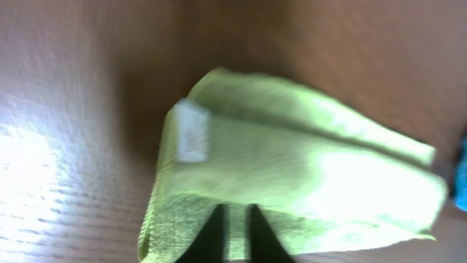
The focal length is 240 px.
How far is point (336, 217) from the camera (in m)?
0.212
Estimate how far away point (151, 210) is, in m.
0.143
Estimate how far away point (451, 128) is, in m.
0.295
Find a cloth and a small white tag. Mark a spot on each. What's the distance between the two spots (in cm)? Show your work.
Cloth: pixel (305, 160), depth ≈ 18.0 cm
Small white tag: pixel (193, 115), depth ≈ 13.4 cm
Difference across the image ≈ 8.3 cm
Depth difference = 18.0 - 13.4 = 4.6 cm
Distance = √(difference across the image² + depth difference²) = √(8.3² + 4.6²) = 9.5 cm
